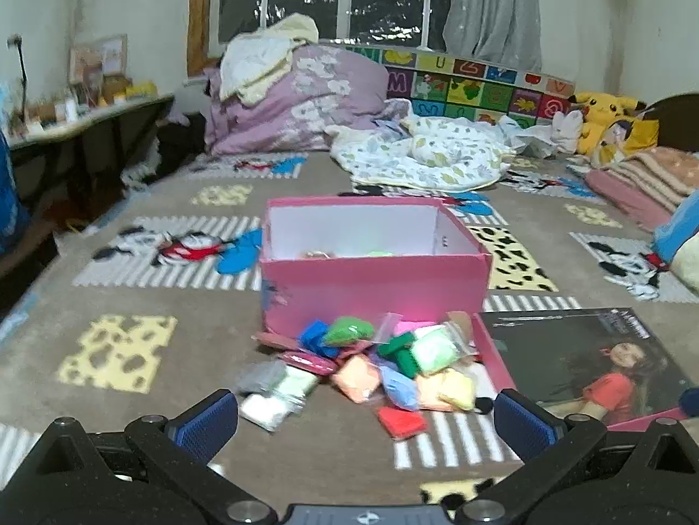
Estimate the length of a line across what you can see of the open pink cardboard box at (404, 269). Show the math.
True size ≈ 27.6 cm
Opposite edges: (261, 272), (491, 268)
Size in pixels = sqrt((491 - 261)^2 + (272 - 268)^2) = 230 px
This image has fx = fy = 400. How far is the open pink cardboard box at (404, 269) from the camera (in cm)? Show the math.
Depth = focal length * true size / size in pixels = 400 * 27.6 / 230 = 48.0 cm
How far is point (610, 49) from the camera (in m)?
1.622
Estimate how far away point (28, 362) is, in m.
0.384
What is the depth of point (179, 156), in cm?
157.9
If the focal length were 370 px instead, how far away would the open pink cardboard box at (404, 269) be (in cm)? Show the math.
Depth = focal length * true size / size in pixels = 370 * 27.6 / 230 = 44.4 cm
